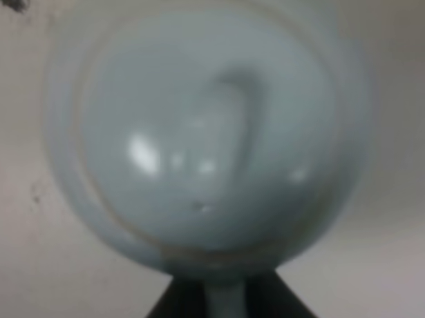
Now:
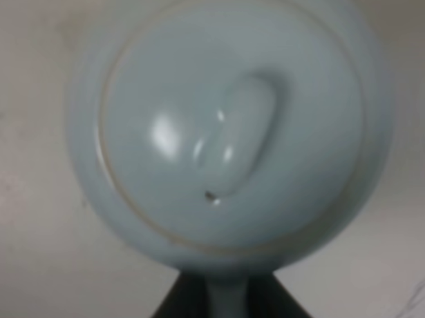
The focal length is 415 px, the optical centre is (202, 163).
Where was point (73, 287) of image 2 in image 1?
[45, 303]
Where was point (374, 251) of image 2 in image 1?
[421, 205]
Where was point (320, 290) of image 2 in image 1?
[355, 265]
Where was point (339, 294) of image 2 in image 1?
[381, 266]
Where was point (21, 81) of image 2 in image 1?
out of view
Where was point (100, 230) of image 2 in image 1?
[61, 231]
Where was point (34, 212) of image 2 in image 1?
out of view
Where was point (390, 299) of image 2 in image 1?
out of view
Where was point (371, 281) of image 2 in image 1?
[422, 245]
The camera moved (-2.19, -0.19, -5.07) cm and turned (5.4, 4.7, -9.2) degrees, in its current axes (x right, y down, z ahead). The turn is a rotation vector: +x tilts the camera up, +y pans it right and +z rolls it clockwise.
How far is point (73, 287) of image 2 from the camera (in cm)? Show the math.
Same point in image 1: (45, 303)
Lens distortion: small
With the camera's turn undone = (45, 303) rotated by (-5.4, -4.7, 9.2) degrees = (-27, 322)
Shift in x = -27 - 73 = -100 px
Pixels from centre = -27 - 202 = -229 px
Depth = (focal length * move right - pixels from centre * move ahead) / shift = (415 * (-2.19) - (-229) * (-5.07)) / (-100) = (-908.85 - 1161.03) / (-100) = -2069.88 / (-100) = 20.7 cm
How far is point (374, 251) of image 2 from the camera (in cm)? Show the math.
Same point in image 1: (421, 205)
Lens distortion: small
With the camera's turn undone = (421, 205) rotated by (-5.4, -4.7, 9.2) degrees = (370, 274)
Shift in y = 274 - 251 = 23 px
Pixels from centre = 274 - 163 = 111 px
Depth = (focal length * move down - pixels from centre * move ahead) / shift = (415 * (-0.19) - 111 * (-5.07)) / 23 = (-78.85 - (-562.77)) / 23 = 483.92 / 23 = 21.0 cm
